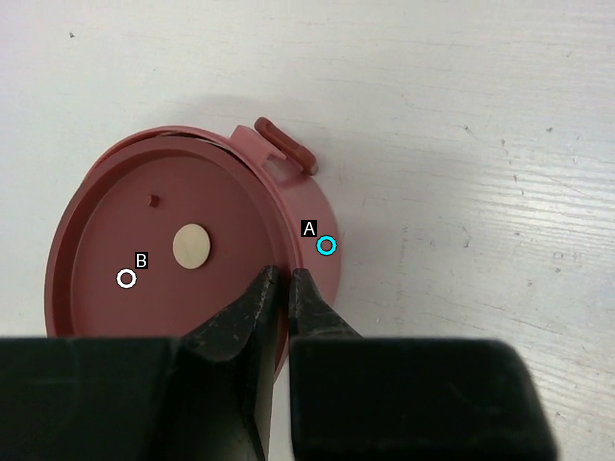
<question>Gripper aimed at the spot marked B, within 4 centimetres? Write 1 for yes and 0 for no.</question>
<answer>0</answer>
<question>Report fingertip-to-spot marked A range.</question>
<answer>5.8 centimetres.</answer>
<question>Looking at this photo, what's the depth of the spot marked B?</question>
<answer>19.3 centimetres.</answer>
